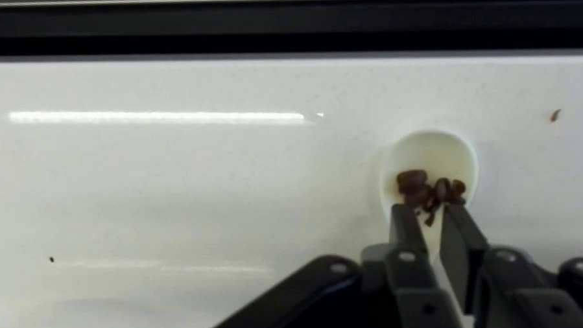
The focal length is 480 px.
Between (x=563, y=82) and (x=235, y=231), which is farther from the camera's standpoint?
(x=235, y=231)

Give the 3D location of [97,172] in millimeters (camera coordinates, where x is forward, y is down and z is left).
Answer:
(206, 4, 79)

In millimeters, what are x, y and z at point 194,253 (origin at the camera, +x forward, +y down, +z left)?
(209, 39, 42)

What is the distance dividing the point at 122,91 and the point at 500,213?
15.6cm

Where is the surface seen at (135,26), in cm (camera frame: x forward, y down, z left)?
(24.2, -6.6, 7.4)

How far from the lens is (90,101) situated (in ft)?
0.649

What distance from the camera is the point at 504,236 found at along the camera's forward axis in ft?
0.603

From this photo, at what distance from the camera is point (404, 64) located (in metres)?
0.173

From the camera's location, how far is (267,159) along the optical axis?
192 mm

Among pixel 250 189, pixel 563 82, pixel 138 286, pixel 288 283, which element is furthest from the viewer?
pixel 138 286

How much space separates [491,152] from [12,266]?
0.699 ft

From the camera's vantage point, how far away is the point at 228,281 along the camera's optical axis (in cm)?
21.0

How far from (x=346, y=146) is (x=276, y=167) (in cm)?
3.0

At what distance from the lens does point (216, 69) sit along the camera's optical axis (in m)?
0.185

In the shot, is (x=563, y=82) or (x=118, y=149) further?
(x=118, y=149)

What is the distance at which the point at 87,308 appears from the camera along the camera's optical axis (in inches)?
8.89

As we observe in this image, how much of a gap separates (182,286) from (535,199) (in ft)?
0.505

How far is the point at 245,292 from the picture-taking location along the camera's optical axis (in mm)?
210

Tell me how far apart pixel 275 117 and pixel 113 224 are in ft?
0.283

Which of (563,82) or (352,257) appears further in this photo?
(352,257)

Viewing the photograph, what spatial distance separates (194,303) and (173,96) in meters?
0.092

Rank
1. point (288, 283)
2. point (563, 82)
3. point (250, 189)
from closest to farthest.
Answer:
point (288, 283) < point (563, 82) < point (250, 189)

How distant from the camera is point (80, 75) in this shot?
196mm
